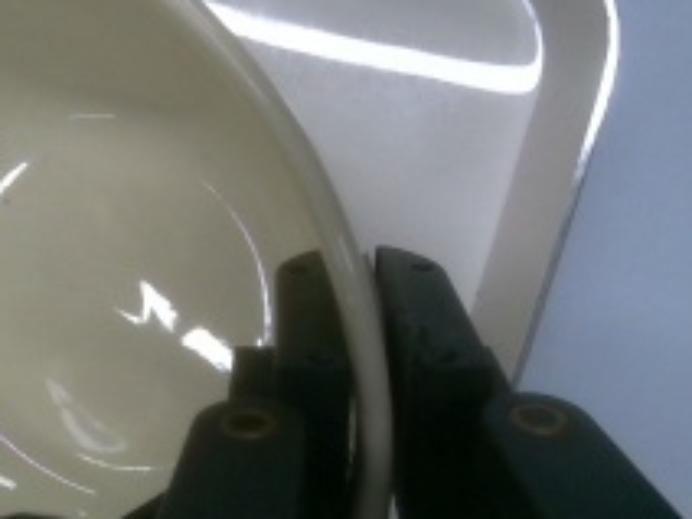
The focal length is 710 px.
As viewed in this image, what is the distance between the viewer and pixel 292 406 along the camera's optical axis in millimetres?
75

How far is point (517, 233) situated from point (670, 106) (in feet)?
0.141

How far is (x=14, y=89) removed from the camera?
13.2 centimetres

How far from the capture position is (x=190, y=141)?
139 millimetres

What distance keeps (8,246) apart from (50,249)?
10 millimetres

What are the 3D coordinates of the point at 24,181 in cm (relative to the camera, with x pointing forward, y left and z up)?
(14.9, 7.0, 1.7)

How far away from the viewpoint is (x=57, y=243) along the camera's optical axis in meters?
0.152

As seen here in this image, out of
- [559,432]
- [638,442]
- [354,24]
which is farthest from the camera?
[638,442]

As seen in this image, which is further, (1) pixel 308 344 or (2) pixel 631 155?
(2) pixel 631 155

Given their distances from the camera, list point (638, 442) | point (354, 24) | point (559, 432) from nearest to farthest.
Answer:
1. point (559, 432)
2. point (354, 24)
3. point (638, 442)

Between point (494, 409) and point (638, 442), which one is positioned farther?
point (638, 442)

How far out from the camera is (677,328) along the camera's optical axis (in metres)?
0.170

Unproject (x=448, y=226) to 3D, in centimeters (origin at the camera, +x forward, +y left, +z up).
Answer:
(16.1, -2.3, 0.7)

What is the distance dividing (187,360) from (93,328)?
0.89 inches

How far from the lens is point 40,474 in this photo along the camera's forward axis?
0.519 ft

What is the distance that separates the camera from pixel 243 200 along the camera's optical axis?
0.143 meters

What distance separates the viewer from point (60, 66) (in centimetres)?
12.3

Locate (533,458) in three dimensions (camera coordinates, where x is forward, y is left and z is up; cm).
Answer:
(6.5, -1.7, -1.8)

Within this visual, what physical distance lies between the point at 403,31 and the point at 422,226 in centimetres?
4.3

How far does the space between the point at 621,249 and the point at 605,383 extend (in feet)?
0.104

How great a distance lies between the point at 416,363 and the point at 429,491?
0.014 meters

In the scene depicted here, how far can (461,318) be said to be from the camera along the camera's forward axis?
0.085m

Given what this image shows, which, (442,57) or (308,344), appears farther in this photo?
(442,57)
